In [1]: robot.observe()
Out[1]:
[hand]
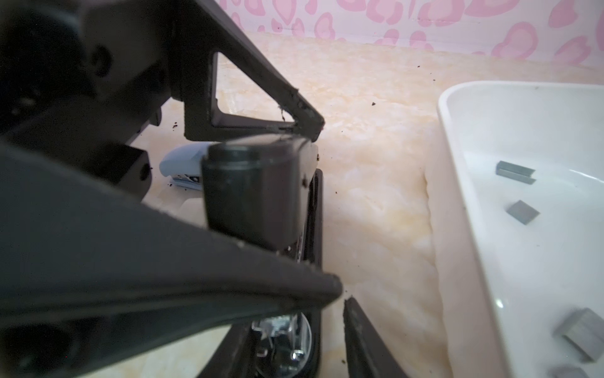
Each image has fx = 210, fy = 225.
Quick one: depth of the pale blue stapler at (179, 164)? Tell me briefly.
Its depth is about 7.1 inches.
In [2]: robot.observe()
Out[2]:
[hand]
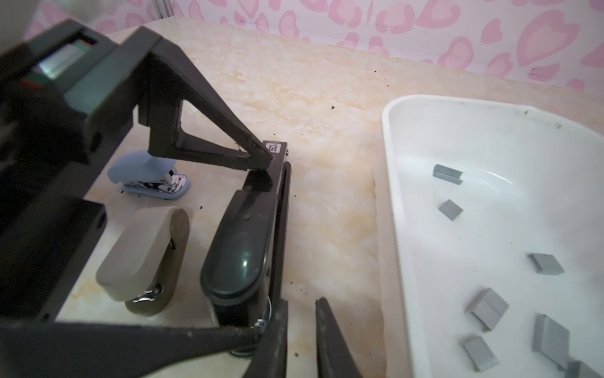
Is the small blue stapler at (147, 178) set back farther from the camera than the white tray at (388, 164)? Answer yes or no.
Yes
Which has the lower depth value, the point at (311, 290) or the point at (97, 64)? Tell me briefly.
It's the point at (97, 64).
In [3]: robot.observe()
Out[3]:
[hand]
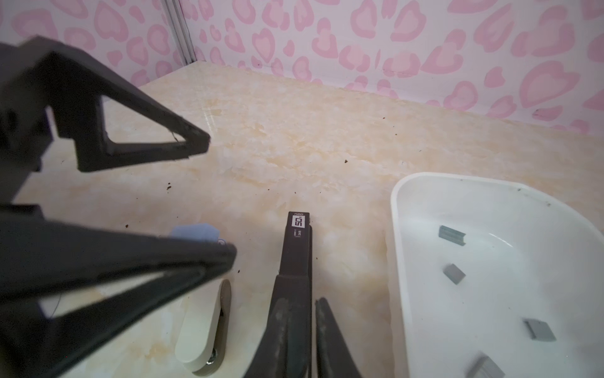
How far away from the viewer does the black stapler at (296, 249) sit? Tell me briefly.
It's roughly 7.4 inches from the lens.
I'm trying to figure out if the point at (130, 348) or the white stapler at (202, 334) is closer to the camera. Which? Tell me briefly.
The white stapler at (202, 334) sits closer.
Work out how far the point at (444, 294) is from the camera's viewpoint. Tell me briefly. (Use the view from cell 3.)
About 8.0 inches from the camera.
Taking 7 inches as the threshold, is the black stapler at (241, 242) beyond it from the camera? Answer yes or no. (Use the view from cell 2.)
No
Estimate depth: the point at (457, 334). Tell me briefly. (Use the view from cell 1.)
Roughly 3.9 inches from the viewpoint.
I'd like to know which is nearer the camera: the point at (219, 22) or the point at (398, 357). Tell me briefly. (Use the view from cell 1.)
The point at (219, 22) is the nearer one.
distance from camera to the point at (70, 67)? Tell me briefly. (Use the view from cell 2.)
I'd estimate 2.9 inches.
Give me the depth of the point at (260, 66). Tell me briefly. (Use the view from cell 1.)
It's about 3.8 inches away.
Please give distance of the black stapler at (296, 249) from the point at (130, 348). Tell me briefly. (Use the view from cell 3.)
Close to 6.4 inches.
